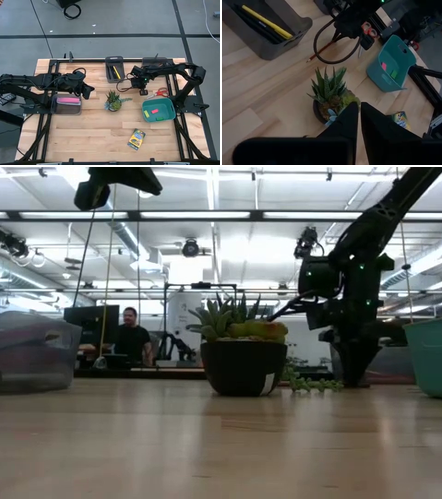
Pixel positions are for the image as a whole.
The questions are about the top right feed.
The camera sees the yellow pen near (267, 22) at a depth of 15.3 inches.
The camera sees the spot at pixel (433, 96) at a depth of 25.1 inches.
The camera sees the spot at pixel (353, 66) at a depth of 19.3 inches.
The camera sees the spot at pixel (321, 119) at a depth of 13.1 inches.
The camera sees the spot at pixel (419, 45) at a depth of 103.4 inches.
The camera sees the spot at pixel (366, 70) at a depth of 20.1 inches.
Measured from the camera, the spot at pixel (233, 124) is 11.6 inches away.
